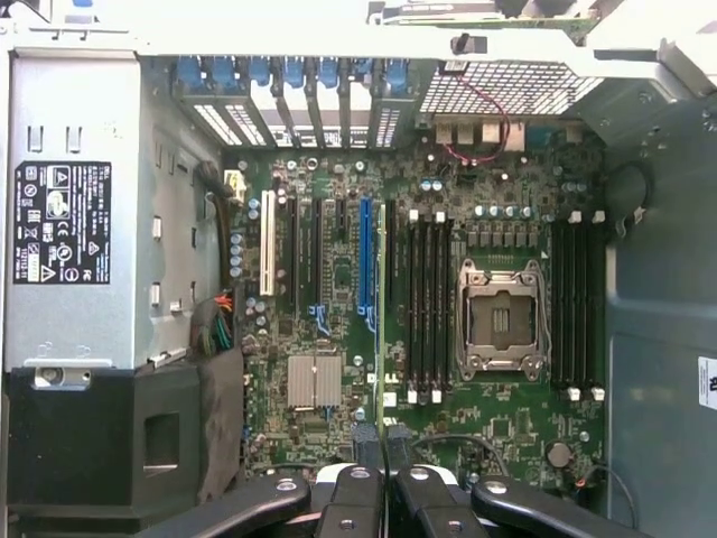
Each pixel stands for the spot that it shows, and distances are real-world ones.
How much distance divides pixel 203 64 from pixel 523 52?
0.181 meters

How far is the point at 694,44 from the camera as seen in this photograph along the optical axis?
0.769ft

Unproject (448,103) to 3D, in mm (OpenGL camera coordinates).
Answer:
(67, 126, -326)

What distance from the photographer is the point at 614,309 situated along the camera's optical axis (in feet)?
1.202

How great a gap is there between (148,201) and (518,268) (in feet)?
0.945

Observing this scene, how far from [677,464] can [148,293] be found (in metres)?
0.353

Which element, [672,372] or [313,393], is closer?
[672,372]

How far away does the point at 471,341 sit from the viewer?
0.371 meters

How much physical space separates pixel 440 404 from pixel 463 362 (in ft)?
0.133

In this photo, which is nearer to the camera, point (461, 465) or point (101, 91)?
point (101, 91)

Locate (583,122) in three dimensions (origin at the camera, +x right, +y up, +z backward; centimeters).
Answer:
(18.3, 12.3, -35.6)

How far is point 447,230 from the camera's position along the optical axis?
370mm

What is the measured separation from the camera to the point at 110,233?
22.8cm

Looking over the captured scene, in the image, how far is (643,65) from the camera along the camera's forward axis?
0.804 feet

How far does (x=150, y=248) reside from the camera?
247 millimetres

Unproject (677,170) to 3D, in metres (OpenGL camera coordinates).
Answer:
(0.216, 0.070, -0.295)

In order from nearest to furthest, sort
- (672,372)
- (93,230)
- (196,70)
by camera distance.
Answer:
1. (93,230)
2. (196,70)
3. (672,372)

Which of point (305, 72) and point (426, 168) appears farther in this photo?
point (426, 168)

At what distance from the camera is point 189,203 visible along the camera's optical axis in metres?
0.306

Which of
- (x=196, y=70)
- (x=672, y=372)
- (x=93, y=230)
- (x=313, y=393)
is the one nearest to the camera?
(x=93, y=230)

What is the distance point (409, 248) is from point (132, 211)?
0.216 m

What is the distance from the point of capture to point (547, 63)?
9.10 inches

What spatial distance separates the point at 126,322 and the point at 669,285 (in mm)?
347
